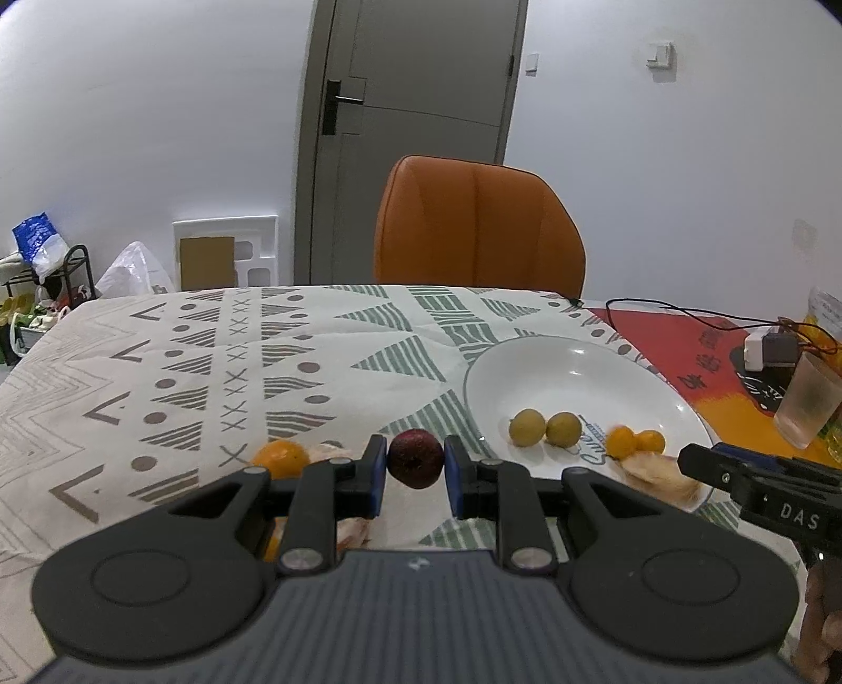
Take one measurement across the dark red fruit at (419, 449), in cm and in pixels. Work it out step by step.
Physical span ≈ 2.0 cm
Edge pixels: (403, 483), (428, 432)
Span in pixels = √((428 − 403)² + (483 − 432)²) = 57 px
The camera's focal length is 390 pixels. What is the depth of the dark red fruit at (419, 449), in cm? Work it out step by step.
Distance = focal length × physical span ÷ span in pixels = 390 × 2.0 ÷ 57 = 13.7 cm
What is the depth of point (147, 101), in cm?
102.8
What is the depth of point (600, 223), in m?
1.10
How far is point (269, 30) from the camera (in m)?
1.04
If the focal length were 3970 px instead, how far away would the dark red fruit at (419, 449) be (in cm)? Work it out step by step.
Distance = focal length × physical span ÷ span in pixels = 3970 × 2.0 ÷ 57 = 139.3 cm
